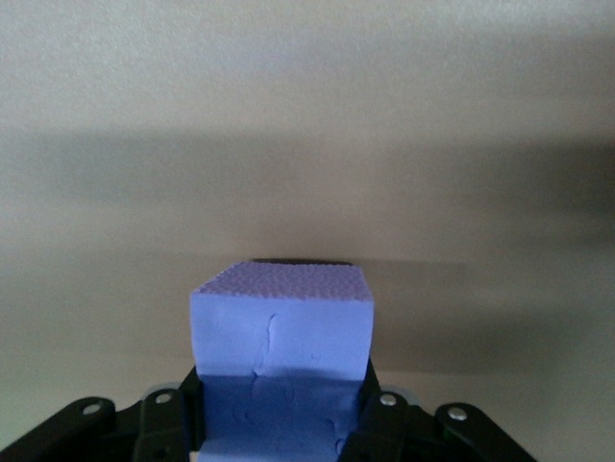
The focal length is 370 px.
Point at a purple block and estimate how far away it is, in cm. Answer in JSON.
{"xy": [282, 331], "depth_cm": 12.3}
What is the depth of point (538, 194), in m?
0.158
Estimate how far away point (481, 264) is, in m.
0.171
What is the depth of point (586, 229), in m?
0.161
